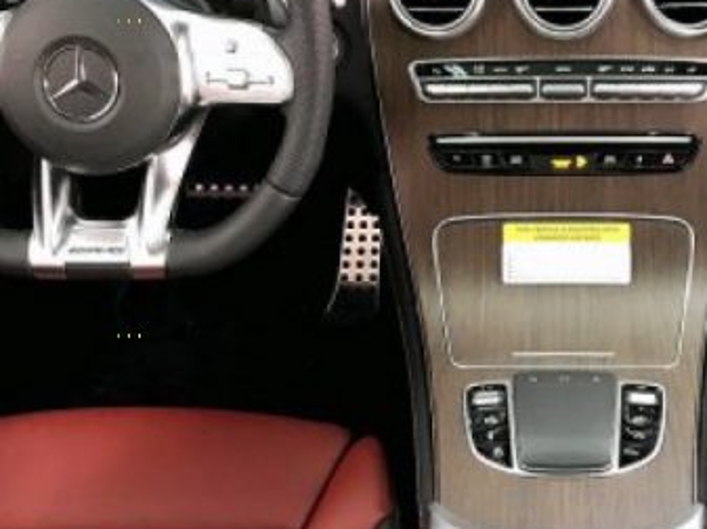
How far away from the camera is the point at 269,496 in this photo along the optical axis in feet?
4.81

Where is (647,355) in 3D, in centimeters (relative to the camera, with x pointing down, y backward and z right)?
(10, -148, 33)

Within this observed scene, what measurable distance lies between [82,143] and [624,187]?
0.60 m

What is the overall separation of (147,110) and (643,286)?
0.59 meters

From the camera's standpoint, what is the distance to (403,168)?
1545 millimetres

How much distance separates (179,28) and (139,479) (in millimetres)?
507

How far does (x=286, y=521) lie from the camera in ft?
4.75

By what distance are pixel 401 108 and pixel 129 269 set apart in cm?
38

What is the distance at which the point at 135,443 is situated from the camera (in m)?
1.54

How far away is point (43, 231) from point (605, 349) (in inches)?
24.2

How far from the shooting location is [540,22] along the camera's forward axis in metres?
1.46

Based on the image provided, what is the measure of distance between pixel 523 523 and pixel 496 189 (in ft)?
1.26

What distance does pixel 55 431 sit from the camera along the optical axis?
157 cm

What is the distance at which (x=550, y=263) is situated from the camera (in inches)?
59.7

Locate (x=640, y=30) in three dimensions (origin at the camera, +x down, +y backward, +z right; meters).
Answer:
(-0.26, -1.46, 0.32)

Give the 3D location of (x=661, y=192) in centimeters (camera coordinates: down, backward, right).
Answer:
(-8, -150, 36)

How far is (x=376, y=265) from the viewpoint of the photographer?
6.69 ft

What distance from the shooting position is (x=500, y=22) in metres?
1.48
